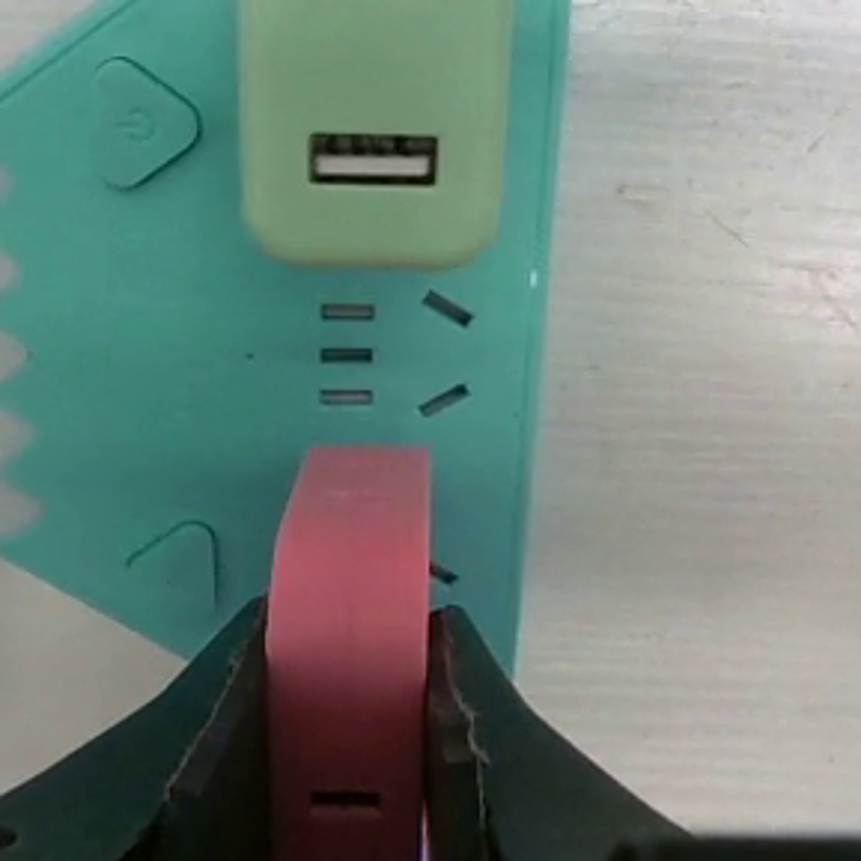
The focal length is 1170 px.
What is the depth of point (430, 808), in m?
0.116
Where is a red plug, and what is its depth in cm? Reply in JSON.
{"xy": [350, 761], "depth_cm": 12.1}
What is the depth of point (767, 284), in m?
0.190
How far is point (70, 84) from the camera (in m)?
0.157
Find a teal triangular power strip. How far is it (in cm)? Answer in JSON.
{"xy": [52, 281], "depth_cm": 16.5}
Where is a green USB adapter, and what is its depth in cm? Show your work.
Location: (379, 43)
Endpoints: (239, 44), (513, 44)
Span in the image = 513 - 239 = 274 px
Physical span ≈ 2.7 cm
Depth = focal length · physical span / span in the image = 1170 · 2.7 / 274 = 11.5 cm
